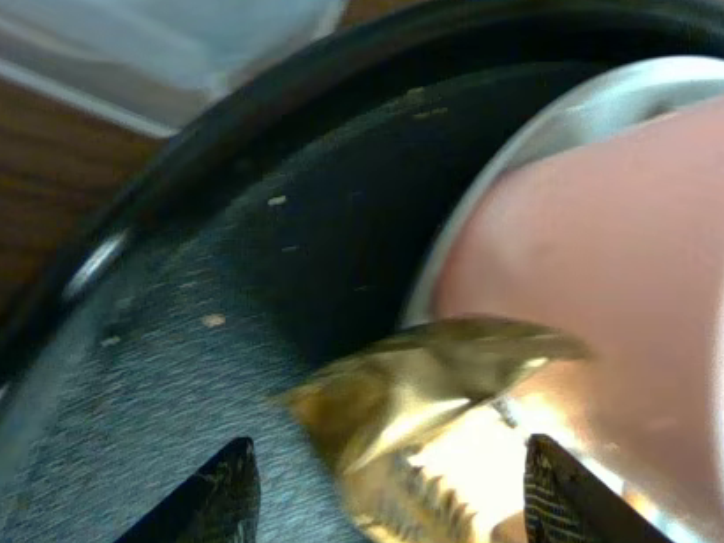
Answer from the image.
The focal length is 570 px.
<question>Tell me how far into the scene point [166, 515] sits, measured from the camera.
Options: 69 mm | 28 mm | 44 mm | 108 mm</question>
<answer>69 mm</answer>
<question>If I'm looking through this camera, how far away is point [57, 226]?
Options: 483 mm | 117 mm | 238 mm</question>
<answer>117 mm</answer>
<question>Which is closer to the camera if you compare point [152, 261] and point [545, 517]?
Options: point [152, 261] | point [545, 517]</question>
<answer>point [545, 517]</answer>
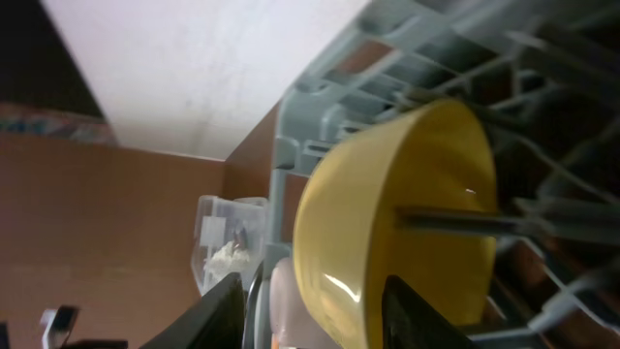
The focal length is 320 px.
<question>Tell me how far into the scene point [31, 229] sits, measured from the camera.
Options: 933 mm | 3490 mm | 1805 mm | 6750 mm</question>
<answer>933 mm</answer>
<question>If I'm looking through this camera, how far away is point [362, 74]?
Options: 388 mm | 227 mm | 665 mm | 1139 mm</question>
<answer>227 mm</answer>
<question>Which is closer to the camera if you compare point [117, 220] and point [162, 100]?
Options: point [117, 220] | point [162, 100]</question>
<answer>point [162, 100]</answer>
